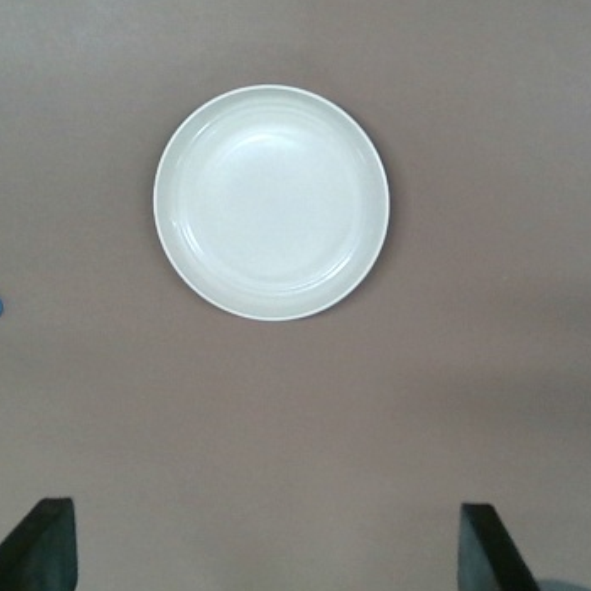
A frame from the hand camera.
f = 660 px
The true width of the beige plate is 7.9 inches.
